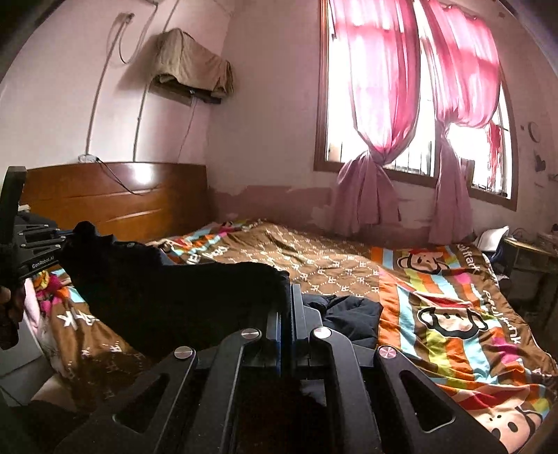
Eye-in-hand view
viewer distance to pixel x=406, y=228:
130 centimeters.
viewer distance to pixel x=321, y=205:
149 centimeters.
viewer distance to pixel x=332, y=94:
129 centimeters.
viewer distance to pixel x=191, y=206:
153 centimeters.
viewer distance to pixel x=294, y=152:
148 centimeters.
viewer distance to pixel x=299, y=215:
156 centimeters.
